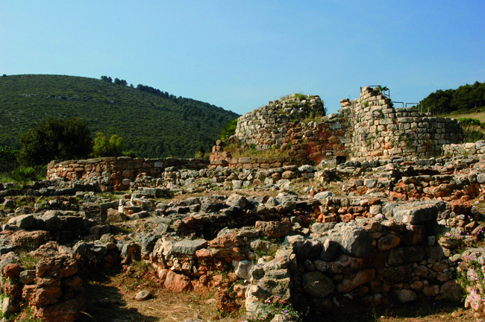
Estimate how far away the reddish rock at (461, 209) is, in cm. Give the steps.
Endpoints: (449, 205), (471, 205)
Physical size ~ 33.3 cm
Size in pixels = 471 - 449 = 22 px
Focal length ~ 370 px
Distance from the camera = focal length * physical size / size in pixels = 370 * 33.3 / 22 = 560.0 cm
